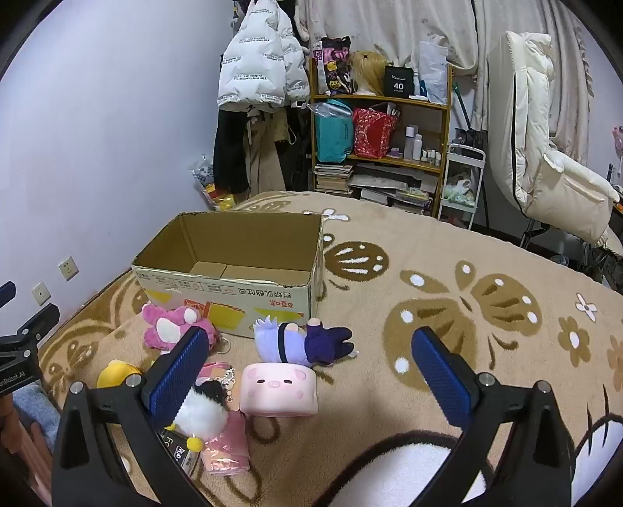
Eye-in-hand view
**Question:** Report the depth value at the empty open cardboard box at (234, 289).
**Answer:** The empty open cardboard box at (234, 289) sits about 24.1 centimeters away.

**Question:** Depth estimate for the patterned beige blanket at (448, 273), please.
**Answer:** I'd estimate 39.0 centimeters.

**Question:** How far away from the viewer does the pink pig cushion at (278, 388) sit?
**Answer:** It's about 19.9 centimeters away.

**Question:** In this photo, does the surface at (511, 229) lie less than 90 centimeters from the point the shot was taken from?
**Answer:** no

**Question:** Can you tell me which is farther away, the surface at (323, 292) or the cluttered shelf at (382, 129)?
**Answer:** It would be the cluttered shelf at (382, 129).

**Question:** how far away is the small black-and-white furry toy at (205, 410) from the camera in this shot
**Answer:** 17.3 centimeters or so.

